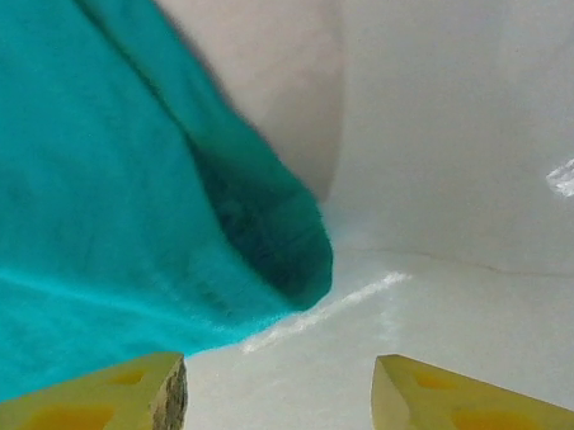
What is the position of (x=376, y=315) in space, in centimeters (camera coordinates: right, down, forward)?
(2.1, 2.3, 11.6)

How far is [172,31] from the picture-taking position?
9.8 centimetres

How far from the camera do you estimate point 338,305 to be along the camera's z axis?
0.12m

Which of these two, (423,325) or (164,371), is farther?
(423,325)

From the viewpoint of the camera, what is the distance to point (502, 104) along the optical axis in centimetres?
9.1

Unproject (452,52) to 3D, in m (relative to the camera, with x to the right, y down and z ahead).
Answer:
(0.030, -0.029, 0.089)

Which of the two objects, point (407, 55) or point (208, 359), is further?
point (208, 359)

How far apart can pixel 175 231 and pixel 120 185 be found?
1.7 centimetres

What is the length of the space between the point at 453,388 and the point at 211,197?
6.2 cm

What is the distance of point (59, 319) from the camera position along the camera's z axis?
0.14m

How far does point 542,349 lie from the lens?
110mm

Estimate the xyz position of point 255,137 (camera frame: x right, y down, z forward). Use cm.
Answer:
(-0.7, -1.6, 10.4)

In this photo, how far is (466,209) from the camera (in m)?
0.10

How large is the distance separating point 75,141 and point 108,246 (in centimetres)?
2.6

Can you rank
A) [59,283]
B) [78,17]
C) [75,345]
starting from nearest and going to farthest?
1. [78,17]
2. [59,283]
3. [75,345]

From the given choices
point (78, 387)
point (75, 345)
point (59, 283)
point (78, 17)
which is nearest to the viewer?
point (78, 387)

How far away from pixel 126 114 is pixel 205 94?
0.059ft

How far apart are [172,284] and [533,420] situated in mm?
77

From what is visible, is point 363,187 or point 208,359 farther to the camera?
point 208,359

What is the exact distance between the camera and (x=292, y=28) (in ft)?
0.31

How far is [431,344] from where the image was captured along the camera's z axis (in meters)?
0.12

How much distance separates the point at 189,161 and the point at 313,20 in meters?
0.04

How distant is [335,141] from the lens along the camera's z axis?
0.10m
